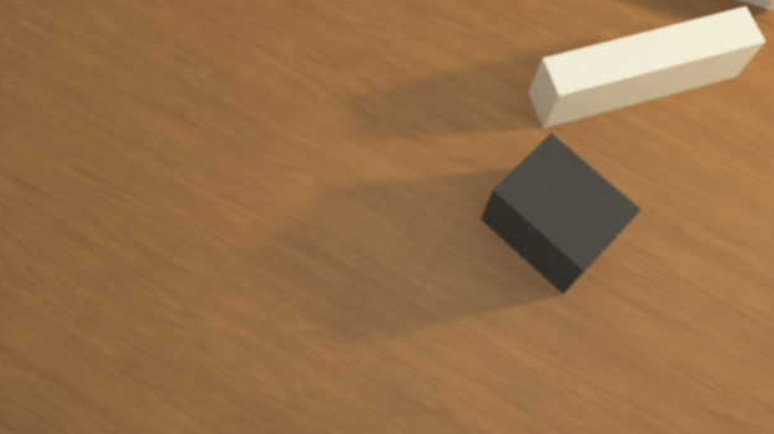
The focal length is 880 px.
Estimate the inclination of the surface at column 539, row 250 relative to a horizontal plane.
~90 degrees
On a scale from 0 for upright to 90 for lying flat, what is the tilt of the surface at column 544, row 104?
~0 degrees
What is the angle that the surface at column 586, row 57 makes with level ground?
~0 degrees
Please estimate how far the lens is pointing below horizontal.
~70 degrees
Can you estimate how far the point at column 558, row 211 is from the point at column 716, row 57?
~21.1 centimeters
